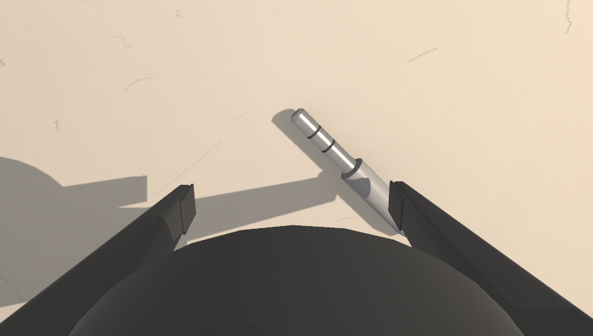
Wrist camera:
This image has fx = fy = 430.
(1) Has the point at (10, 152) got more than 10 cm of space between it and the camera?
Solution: Yes
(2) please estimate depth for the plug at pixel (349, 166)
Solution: 15.7 cm
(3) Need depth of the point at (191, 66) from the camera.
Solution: 15.2 cm
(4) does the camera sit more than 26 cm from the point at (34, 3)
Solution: No
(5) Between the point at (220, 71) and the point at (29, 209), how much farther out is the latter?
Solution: 3.2 cm
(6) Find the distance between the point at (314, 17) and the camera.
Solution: 14.2 cm
